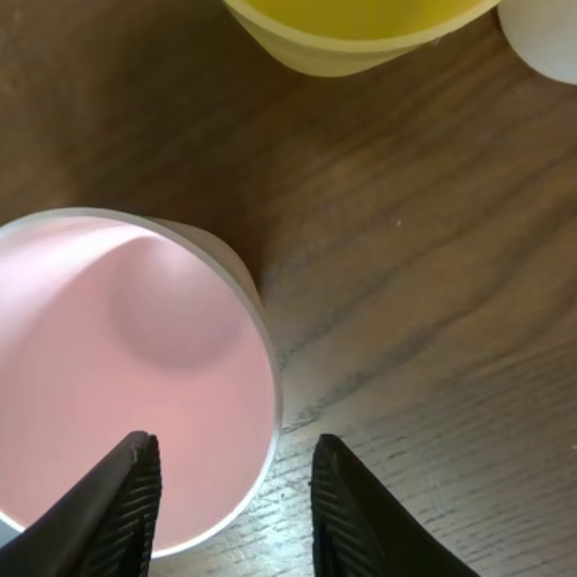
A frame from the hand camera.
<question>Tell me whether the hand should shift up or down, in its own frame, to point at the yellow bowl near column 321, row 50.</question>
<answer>up</answer>
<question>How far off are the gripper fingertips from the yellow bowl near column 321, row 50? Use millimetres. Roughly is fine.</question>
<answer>80 mm</answer>
